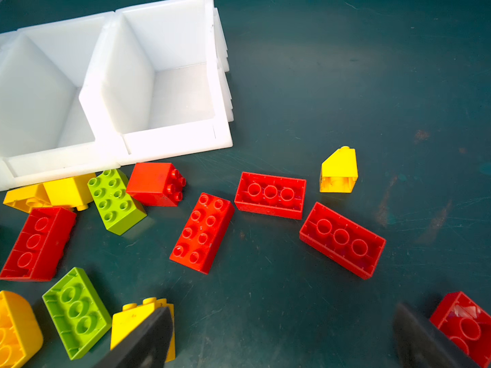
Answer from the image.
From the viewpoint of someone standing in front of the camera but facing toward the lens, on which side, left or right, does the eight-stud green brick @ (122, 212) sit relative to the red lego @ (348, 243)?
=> Right.
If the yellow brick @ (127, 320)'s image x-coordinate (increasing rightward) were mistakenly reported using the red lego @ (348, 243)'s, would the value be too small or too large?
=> Too large.
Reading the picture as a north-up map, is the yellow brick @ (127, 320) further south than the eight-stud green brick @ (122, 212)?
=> Yes.
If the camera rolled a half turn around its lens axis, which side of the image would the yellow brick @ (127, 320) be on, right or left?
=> Right.
